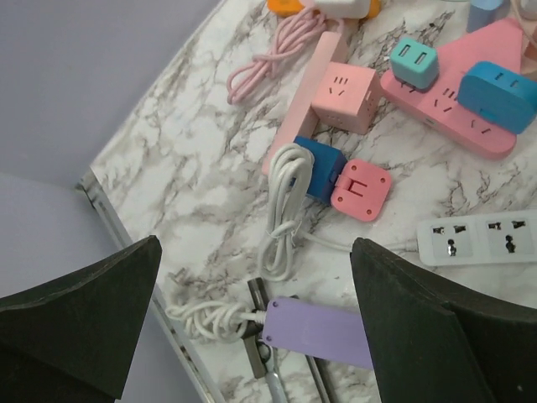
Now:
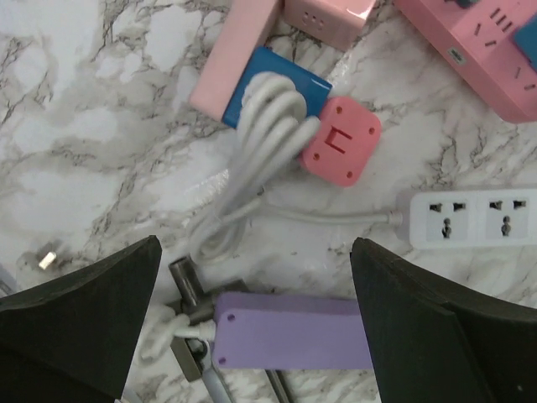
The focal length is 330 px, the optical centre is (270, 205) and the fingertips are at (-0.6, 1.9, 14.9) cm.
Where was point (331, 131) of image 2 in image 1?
[351, 182]
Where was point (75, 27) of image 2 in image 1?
[212, 146]
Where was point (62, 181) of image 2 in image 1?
[195, 231]
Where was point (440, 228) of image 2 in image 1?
[446, 247]
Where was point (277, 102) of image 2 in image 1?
[286, 154]
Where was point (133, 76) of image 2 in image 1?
[238, 167]
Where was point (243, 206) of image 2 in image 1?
[281, 223]
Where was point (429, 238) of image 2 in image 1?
[436, 256]
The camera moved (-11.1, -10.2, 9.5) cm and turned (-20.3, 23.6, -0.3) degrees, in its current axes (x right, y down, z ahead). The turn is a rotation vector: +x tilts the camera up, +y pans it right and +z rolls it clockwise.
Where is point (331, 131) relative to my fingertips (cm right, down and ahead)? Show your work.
Same point in image 1: (351, 182)
Lens distortion: small
Without the rotation = (351, 182) rotated by (20.3, -23.6, 0.3) degrees = (213, 56)
Disparity in x = 213 - 331 = -118 px
Pixels from centre = 213 - 270 = -57 px
Depth = (focal length × move right - pixels from centre × move ahead) / disparity = (330 × (-11.1) - (-57) × 9.5) / (-118) = (-3663 - (-541.5)) / (-118) = -3121.5 / (-118) = 26.5 cm
Right of the camera = (x - centre x) × depth / focal length = (331 - 270) × 26.5 / 330 = 4.9 cm
Down from the camera = (y - centre y) × depth / focal length = (131 - 205) × 26.5 / 330 = -5.9 cm
From the fingertips = (right, down, depth) - fingertips = (4.9, -5.9, 26.5) - (-0.6, 1.9, 14.9) = (5.5, -7.8, 11.6) cm
Between the fingers? no
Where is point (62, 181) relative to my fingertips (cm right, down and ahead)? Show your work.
Same point in image 1: (195, 231)
Lens distortion: small
Without the rotation = (195, 231) rotated by (20.3, -23.6, 0.3) degrees = (18, 101)
Disparity in y = 101 - 181 = -80 px
Pixels from centre = 101 - 205 = -104 px
Depth = (focal length × move down - pixels from centre × move ahead) / disparity = (330 × (-10.2) - (-104) × 9.5) / (-80) = (-3366 - (-988)) / (-80) = -2378 / (-80) = 29.7 cm
Right of the camera ≈ -19.0 cm
Down from the camera ≈ -2.2 cm
From the fingertips = (right, down, depth) - fingertips = (-19.0, -2.2, 29.7) - (-0.6, 1.9, 14.9) = (-18.4, -4.1, 14.8) cm
Between the fingers? no
